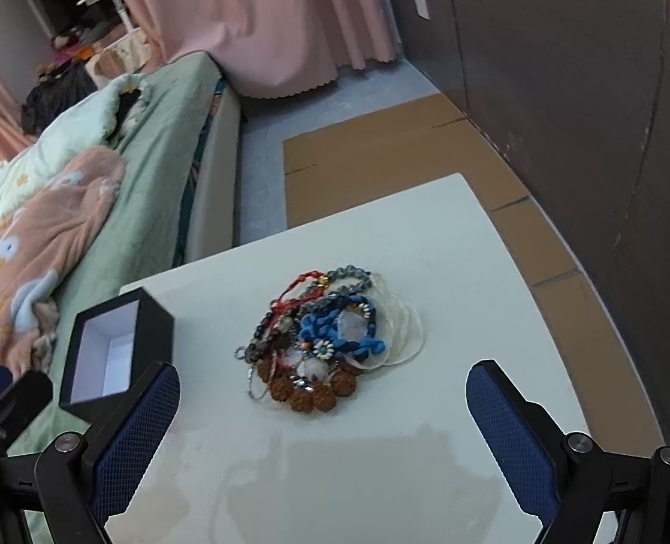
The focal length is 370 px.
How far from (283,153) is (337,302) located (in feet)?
3.849

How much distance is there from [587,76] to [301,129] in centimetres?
114.4

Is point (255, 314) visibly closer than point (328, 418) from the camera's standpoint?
No

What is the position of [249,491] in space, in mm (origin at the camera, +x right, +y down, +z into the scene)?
(-64, 168, 240)

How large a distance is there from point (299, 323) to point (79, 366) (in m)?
0.245

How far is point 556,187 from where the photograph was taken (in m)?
0.736

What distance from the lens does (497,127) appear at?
94.7 centimetres

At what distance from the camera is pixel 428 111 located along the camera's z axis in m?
1.239

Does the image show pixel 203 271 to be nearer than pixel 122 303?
No

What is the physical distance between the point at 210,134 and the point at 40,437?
0.980m

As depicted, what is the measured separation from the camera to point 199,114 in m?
0.969

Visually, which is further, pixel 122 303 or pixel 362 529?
pixel 122 303

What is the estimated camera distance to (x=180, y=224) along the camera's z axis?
2.348 ft

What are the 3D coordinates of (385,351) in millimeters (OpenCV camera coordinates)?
(39, 60, 274)

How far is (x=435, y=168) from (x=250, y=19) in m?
0.997

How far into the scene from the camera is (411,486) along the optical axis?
21.5 cm

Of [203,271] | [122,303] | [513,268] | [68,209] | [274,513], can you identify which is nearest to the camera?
[274,513]

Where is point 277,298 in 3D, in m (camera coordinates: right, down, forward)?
(-0.054, 0.025, 0.347)

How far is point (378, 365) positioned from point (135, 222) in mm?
487

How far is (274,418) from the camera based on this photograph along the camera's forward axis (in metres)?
0.275

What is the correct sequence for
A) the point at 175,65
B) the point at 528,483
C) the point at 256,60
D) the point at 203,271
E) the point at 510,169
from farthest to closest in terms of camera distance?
the point at 256,60, the point at 175,65, the point at 510,169, the point at 203,271, the point at 528,483

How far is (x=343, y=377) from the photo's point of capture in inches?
10.36

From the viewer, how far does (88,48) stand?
136.5 centimetres
